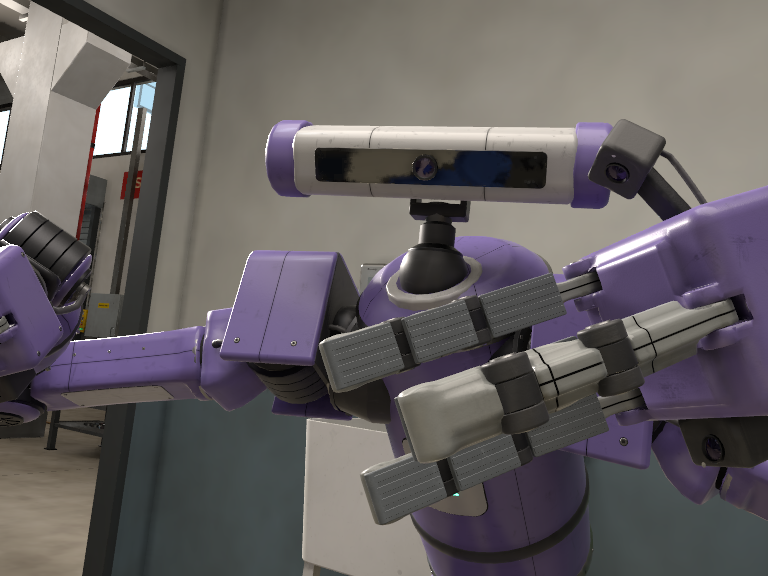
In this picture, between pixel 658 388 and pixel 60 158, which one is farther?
pixel 60 158

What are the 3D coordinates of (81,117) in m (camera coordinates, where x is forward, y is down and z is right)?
(6.762, -1.695, -3.007)

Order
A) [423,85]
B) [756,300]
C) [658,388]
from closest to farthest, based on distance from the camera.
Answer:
[756,300]
[658,388]
[423,85]

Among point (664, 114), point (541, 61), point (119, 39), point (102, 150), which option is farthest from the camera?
point (102, 150)

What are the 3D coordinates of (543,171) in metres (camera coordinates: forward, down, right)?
(0.605, -0.104, 0.142)

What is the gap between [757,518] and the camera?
5.492 feet

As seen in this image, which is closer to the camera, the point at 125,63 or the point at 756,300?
the point at 756,300

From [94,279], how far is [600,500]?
9.546 meters

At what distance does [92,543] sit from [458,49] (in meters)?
2.285

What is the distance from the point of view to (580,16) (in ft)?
6.961

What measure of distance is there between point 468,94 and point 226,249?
115.3cm

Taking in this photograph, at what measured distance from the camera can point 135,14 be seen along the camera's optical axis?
2625 millimetres

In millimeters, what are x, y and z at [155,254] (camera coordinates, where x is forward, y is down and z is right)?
(2726, -134, -916)

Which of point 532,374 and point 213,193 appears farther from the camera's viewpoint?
point 213,193

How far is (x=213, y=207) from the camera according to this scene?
2.845m

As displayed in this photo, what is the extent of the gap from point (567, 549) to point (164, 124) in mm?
2473

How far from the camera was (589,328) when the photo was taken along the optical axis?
215mm

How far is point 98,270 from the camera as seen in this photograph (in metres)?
10.031

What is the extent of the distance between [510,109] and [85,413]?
8.271m

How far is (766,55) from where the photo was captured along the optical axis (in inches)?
71.91

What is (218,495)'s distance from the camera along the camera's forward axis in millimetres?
2587

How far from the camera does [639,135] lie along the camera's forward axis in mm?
306

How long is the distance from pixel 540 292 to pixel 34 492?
4748 mm
